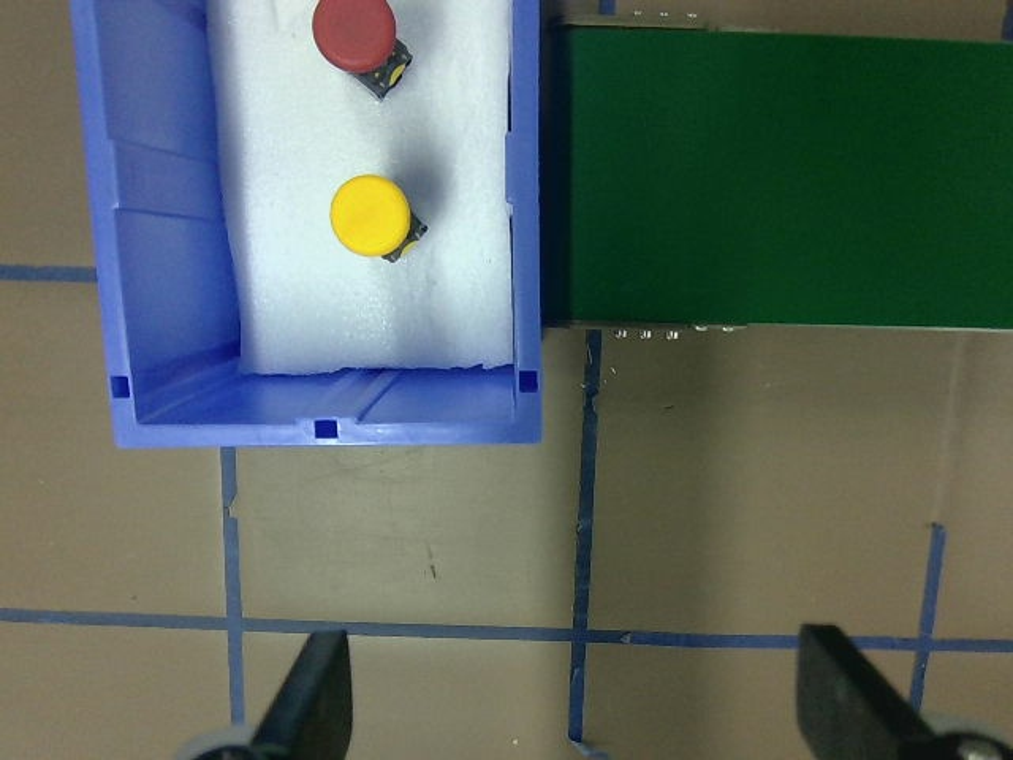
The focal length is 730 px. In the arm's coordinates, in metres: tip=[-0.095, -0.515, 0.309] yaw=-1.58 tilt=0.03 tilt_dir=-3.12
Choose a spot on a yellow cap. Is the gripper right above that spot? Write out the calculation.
Yellow cap: at (371, 212)
Spot straight below the gripper: (539, 448)
Error right in the image ~ -0.079 m
Error up in the image ~ 0.113 m
Image right, in the arm's axes = (cos(yaw), sin(yaw)) = (cos(-1.58), sin(-1.58)) = (-0.009, -1.000)
Image up, in the arm's axes = (-sin(yaw), cos(yaw)) = (1.000, -0.009)
Move = error right * image right + error up * image up = -0.079 * (-0.009, -1.000) + 0.113 * (1.000, -0.009) = (0.114, 0.078) m
Goal = tip + move = (-0.095, -0.515) + (0.114, 0.078) = (0.019, -0.437) m
Distance to move = sqrt(0.114**2 + 0.078**2) = 0.138 m
Lined up (within 0.02 m)? 0.138 >= 0.02, so no
